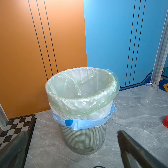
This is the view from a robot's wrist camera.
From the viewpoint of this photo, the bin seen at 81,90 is 0.50 metres away.
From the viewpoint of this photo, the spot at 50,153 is 0.41 metres away.
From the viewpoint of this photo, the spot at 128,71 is 0.78 metres away.
